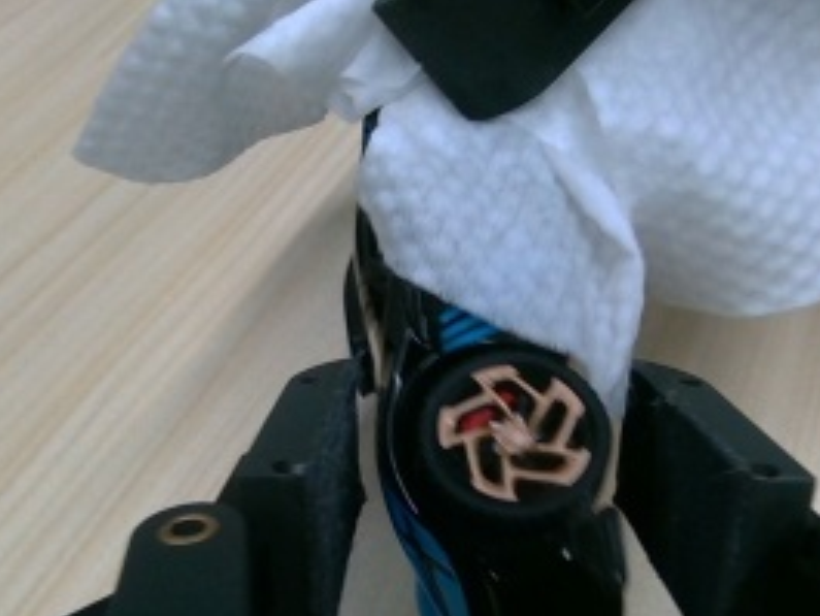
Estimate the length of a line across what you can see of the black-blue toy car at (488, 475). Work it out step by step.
True size: about 2.7 cm
Edges: (380, 488), (611, 461)
Size in pixels = sqrt((611 - 380)^2 + (488 - 461)^2) = 233 px
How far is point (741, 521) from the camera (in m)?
0.069
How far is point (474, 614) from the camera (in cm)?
7.1
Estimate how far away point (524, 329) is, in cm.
7.6
